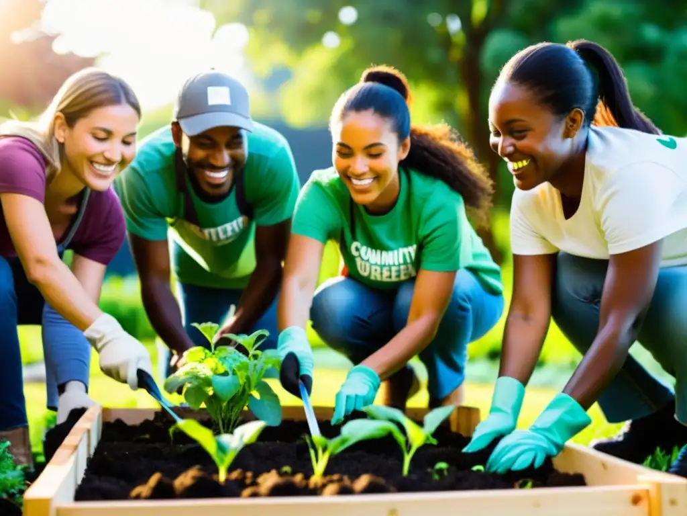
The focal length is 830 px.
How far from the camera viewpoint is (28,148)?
2.49 meters

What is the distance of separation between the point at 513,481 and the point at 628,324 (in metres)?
0.53

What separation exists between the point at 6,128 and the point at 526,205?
63.2 inches

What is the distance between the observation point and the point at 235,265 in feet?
10.7

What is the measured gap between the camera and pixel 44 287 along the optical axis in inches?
95.7

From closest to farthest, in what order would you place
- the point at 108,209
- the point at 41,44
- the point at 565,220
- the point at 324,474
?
1. the point at 324,474
2. the point at 565,220
3. the point at 108,209
4. the point at 41,44

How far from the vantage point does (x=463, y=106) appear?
973 centimetres

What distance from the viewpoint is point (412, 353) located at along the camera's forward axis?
8.39ft

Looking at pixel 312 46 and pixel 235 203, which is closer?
pixel 235 203

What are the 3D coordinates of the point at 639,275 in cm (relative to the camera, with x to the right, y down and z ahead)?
(74, 4, 207)

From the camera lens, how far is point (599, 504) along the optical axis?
151 cm

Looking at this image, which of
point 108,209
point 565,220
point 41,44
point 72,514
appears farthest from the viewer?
point 41,44

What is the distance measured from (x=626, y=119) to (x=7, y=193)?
1.79 m

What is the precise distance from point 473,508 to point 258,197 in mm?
1663

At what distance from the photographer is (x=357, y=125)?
2.46 metres

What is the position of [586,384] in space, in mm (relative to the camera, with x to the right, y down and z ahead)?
(590, 307, 2023)

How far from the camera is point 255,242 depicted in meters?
3.00

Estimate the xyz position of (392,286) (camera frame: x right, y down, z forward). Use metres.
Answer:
(0.17, 0.10, 2.88)

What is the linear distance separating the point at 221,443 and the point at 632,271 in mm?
1109

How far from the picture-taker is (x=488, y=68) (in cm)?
783

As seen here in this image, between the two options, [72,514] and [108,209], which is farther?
[108,209]

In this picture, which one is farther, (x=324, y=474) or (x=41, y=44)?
(x=41, y=44)

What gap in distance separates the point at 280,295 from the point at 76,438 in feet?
2.77
